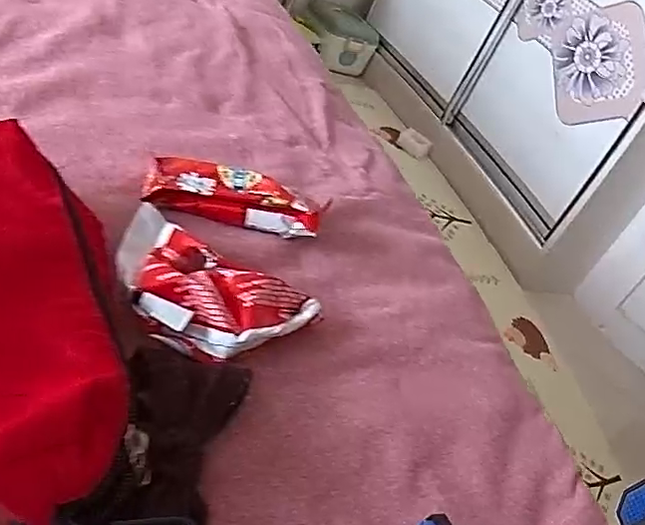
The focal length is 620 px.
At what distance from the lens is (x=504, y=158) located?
1636 mm

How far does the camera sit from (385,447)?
26.5cm

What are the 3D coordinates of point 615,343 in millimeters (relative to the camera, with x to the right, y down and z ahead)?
(816, 189, 1551)

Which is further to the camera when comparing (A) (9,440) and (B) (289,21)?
(B) (289,21)

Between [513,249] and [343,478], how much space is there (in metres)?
1.401

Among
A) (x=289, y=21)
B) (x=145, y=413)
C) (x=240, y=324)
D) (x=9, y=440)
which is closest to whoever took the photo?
(x=9, y=440)

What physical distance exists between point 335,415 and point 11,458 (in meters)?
0.155

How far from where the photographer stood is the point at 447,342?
1.141 ft

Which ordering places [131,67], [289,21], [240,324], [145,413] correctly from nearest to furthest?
[145,413], [240,324], [131,67], [289,21]

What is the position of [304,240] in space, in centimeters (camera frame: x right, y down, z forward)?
(-1.0, -1.3, 35.7)

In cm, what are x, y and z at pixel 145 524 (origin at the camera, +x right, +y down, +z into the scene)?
(-5.5, 8.2, 17.5)

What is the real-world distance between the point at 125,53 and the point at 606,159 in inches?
48.04

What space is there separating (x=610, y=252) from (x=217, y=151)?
55.31 inches

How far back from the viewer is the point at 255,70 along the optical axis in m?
0.516

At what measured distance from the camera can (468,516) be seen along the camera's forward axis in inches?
10.13

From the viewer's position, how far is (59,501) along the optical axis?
156mm

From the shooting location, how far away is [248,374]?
0.239m

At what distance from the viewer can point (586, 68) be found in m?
1.393

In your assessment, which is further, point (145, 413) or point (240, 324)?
point (240, 324)

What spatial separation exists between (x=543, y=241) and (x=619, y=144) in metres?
0.326

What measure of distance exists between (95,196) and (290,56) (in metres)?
0.322

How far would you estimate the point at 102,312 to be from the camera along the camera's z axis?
217 mm

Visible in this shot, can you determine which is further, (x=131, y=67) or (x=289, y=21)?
(x=289, y=21)
